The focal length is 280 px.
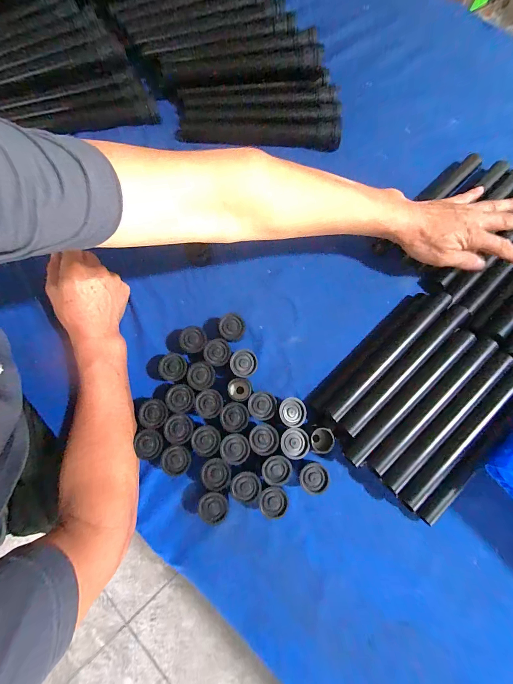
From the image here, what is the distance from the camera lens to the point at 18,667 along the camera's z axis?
0.184 m

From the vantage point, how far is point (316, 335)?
40.1 centimetres

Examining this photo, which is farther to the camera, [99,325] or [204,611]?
[204,611]

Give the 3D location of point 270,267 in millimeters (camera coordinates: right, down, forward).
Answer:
(21, -111, 420)

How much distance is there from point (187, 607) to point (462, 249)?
1.217 meters

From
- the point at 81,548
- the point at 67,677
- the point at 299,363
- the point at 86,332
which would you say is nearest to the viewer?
the point at 81,548

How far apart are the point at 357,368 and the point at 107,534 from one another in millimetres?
332

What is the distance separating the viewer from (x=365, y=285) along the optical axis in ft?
1.358

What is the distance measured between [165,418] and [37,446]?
0.258 meters

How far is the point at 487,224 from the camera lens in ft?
1.182

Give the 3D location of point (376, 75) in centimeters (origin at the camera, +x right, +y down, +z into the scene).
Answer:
(20.7, -46.0, 49.4)

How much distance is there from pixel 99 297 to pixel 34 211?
0.176 meters

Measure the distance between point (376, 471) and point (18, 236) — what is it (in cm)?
39.4

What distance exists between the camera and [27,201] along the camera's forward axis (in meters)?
0.176

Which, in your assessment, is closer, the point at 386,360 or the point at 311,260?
the point at 386,360

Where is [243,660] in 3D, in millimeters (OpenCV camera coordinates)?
(-41, 998, 869)

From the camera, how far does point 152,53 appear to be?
450mm

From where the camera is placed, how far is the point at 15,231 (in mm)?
185

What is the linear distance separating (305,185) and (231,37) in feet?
1.244

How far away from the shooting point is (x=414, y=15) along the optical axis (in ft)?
1.700

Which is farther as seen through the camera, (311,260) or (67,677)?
(67,677)

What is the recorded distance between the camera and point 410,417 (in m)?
0.340

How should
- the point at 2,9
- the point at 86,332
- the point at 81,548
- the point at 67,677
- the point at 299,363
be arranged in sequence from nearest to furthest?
1. the point at 81,548
2. the point at 86,332
3. the point at 299,363
4. the point at 2,9
5. the point at 67,677
